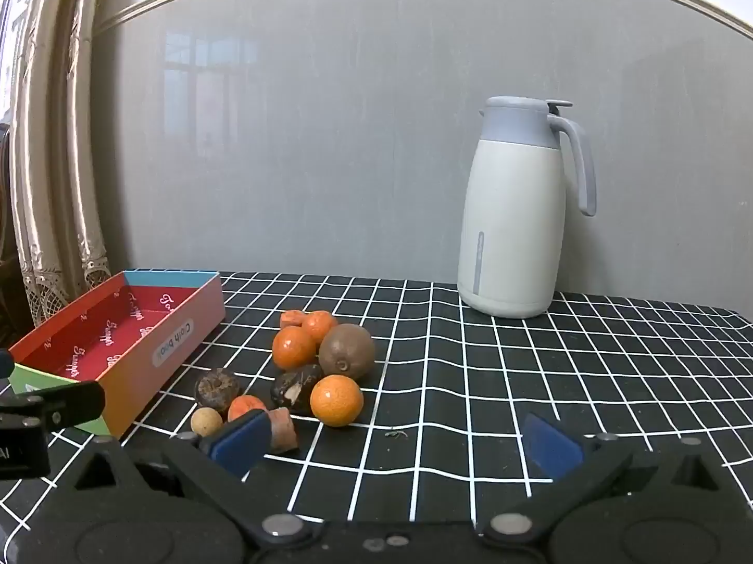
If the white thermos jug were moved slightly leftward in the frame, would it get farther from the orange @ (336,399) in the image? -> No
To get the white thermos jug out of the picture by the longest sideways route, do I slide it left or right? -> Left
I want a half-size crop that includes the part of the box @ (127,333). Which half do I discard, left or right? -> Right
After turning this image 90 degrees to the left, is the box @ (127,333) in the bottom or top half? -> Bottom
